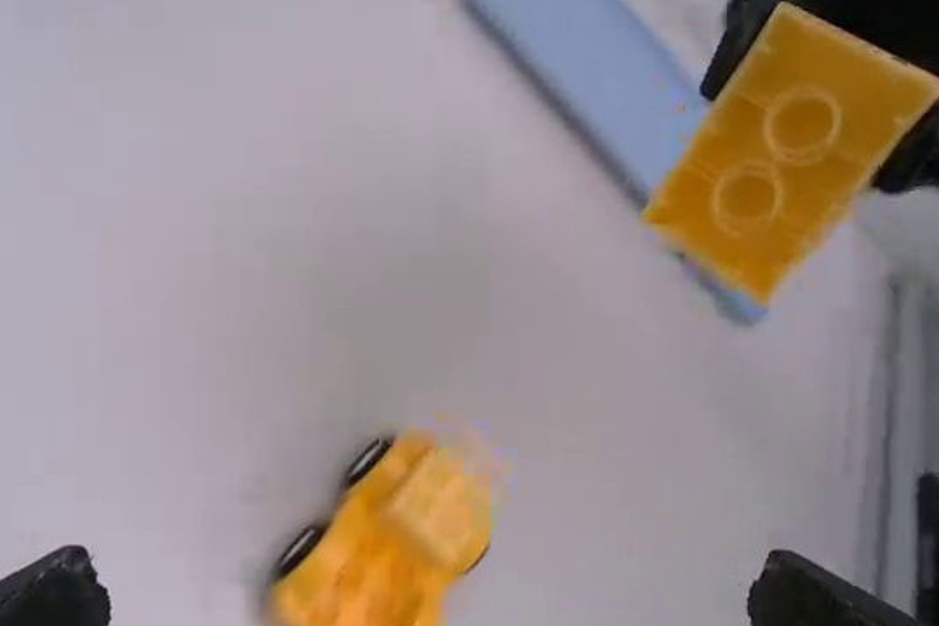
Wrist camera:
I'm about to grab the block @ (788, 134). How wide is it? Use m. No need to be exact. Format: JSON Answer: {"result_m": 0.03}
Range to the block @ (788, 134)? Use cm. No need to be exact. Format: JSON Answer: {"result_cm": 12}
